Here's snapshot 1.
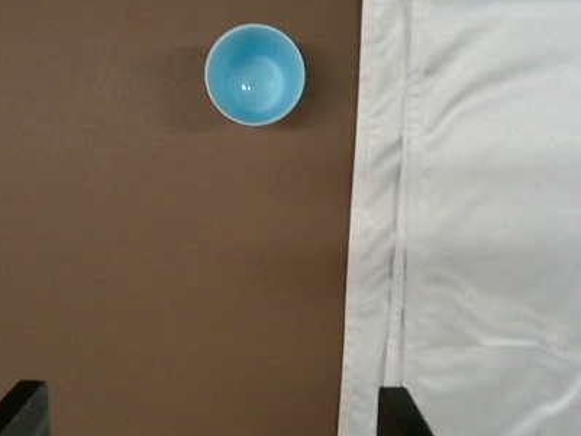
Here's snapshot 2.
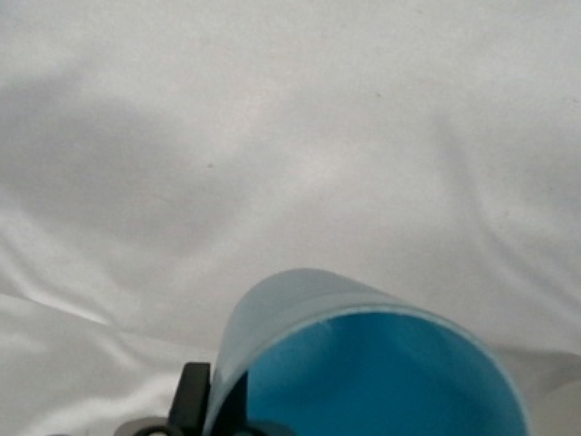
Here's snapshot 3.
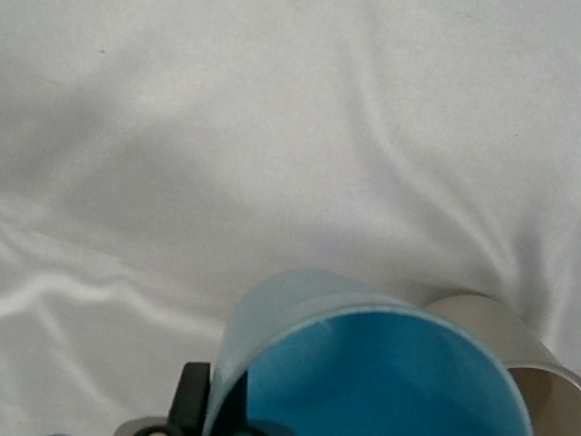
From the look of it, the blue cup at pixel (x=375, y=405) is 20.1 centimeters from the camera.
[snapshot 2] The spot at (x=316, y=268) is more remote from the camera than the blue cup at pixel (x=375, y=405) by 14.6 centimeters.
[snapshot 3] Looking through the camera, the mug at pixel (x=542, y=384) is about 30.6 centimeters away.
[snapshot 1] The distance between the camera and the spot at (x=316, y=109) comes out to 51.2 centimeters.
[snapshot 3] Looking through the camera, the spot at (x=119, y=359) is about 37.3 centimeters away.
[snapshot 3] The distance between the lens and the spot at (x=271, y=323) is 14.0 centimeters.
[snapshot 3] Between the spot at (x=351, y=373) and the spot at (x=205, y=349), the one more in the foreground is the spot at (x=351, y=373).
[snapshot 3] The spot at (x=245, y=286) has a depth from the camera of 35.9 centimeters.
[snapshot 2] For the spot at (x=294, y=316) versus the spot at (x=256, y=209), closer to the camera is the spot at (x=294, y=316).
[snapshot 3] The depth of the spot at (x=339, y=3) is 30.7 centimeters.
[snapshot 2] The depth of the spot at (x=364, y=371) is 20.8 centimeters.
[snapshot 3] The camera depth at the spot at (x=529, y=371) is 31.4 centimeters.
